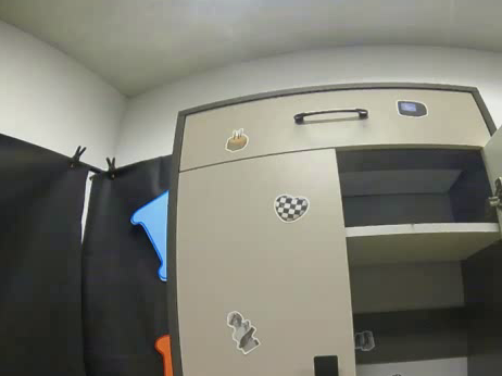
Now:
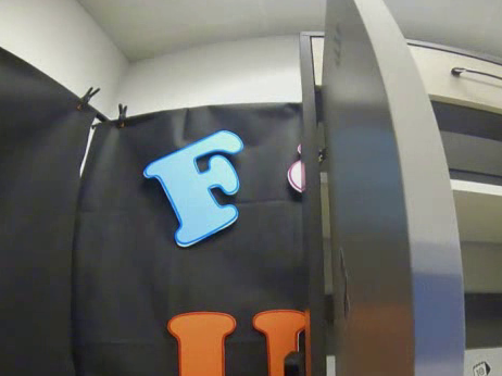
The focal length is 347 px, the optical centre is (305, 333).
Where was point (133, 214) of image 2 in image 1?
[125, 256]
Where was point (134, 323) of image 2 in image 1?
[131, 343]
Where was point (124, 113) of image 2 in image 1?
[113, 165]
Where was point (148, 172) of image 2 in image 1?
[134, 219]
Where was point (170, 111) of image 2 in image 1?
[148, 161]
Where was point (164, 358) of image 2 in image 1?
[154, 369]
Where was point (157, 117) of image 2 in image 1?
[139, 168]
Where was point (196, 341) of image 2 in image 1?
hidden
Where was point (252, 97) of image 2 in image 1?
hidden
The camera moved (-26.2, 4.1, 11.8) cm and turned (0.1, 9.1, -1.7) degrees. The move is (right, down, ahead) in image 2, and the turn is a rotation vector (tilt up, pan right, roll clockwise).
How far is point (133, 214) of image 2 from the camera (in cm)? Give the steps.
In image 1: (125, 256)
Lens distortion: too large to triangulate
Depth by eye ≈ 71.3 cm
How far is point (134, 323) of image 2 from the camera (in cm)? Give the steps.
In image 1: (131, 343)
Lens distortion: too large to triangulate
Depth by eye ≈ 70.4 cm
